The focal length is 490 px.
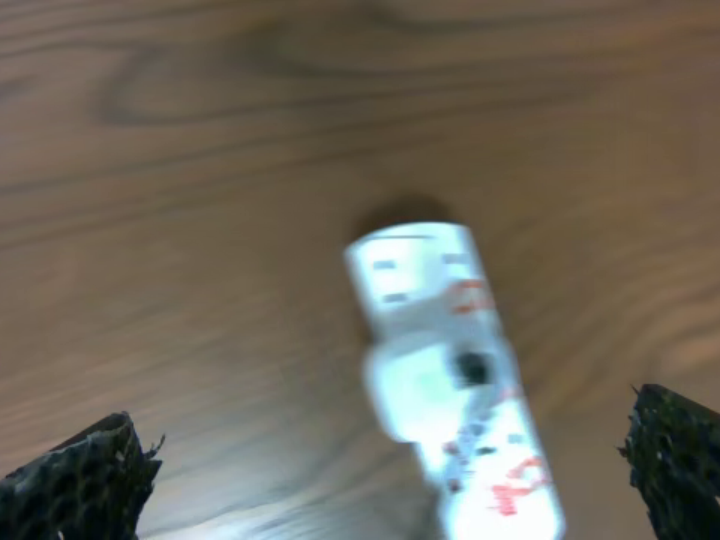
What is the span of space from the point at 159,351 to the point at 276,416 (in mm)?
75

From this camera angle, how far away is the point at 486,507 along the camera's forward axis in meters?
0.26

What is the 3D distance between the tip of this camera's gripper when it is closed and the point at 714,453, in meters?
0.06

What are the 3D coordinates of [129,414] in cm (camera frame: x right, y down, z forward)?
(-12.6, 7.9, 26.8)

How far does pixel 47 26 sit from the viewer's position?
0.28m

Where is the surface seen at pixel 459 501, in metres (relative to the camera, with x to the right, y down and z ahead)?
(0.054, 0.126, 0.263)

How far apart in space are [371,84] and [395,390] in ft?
0.59

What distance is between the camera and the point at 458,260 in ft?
0.90

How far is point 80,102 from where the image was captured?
276mm

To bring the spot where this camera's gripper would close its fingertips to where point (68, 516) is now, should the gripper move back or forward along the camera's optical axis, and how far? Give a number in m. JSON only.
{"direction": "back", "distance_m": 0.021}

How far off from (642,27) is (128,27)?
32.7 centimetres

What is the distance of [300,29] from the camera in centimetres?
29.2

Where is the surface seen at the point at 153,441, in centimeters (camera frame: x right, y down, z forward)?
(-11.4, 9.5, 27.0)

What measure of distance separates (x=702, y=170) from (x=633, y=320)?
0.370 ft

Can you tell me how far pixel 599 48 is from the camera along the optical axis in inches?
12.38

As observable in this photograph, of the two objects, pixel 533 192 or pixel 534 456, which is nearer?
pixel 534 456

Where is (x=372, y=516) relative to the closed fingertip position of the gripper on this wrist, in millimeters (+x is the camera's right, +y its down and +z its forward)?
(6, 109, 187)

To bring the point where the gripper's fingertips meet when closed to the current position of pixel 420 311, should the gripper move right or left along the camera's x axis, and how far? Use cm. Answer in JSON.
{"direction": "right", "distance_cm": 3.1}

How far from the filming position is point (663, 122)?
317 millimetres

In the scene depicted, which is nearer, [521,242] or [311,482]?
[311,482]

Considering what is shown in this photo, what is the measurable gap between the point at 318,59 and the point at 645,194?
22.7 centimetres

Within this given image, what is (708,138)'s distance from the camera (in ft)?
1.05

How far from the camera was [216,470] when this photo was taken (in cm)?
27.3

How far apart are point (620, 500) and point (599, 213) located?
181mm

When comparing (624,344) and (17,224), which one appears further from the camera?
(624,344)
